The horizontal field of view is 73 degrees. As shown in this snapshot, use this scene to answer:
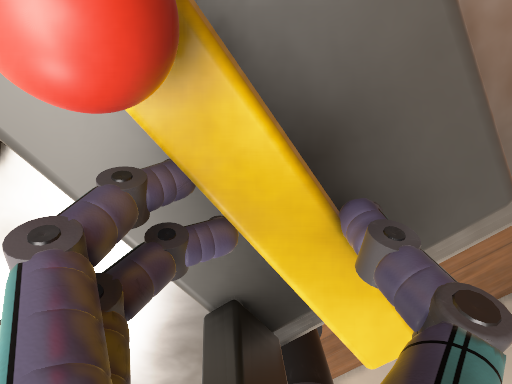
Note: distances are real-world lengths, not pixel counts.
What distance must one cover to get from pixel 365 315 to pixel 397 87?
77 millimetres

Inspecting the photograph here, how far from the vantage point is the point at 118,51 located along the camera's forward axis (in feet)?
0.132

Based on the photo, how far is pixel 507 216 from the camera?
0.234 m

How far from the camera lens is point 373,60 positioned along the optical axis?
4.40 inches

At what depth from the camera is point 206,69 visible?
0.222 ft

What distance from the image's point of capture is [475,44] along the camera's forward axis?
17.3 centimetres

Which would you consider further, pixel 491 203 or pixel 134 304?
pixel 491 203

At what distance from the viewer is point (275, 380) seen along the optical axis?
14.6cm

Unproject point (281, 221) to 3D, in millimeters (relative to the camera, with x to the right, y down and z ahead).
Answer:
(7, 8, 88)

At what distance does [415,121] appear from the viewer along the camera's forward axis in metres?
0.124

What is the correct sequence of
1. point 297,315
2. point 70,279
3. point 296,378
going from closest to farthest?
point 70,279
point 297,315
point 296,378

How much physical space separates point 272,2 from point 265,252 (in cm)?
7.2

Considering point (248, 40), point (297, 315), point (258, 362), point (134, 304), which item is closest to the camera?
point (134, 304)

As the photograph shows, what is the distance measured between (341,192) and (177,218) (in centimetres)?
6.6

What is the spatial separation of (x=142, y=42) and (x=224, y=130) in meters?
0.034

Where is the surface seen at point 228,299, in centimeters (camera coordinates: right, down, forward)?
(-1.3, 5.0, 16.0)

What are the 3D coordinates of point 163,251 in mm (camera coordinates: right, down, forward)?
(-21, 14, 79)

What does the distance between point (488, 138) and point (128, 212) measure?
0.436 feet

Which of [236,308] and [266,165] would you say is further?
[236,308]

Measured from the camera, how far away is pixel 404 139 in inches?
5.03

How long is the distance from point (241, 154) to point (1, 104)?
83 millimetres

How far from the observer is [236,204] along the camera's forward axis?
0.084m

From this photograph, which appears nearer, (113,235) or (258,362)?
(113,235)
